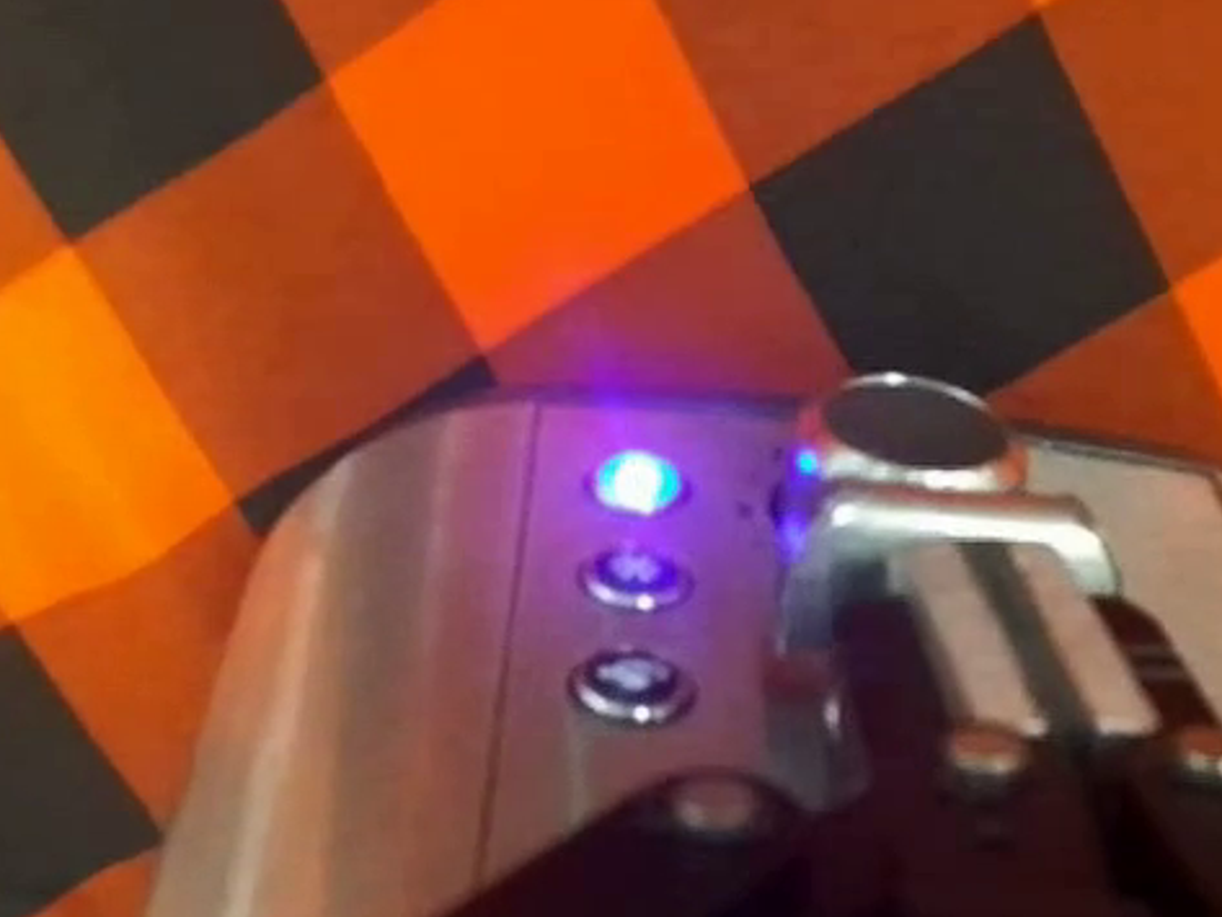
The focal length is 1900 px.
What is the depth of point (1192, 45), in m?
0.230
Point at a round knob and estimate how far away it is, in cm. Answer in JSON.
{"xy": [895, 430], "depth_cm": 18.9}
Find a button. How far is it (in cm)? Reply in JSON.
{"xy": [631, 688], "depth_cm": 18.3}
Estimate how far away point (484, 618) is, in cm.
19.6
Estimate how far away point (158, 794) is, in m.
0.279
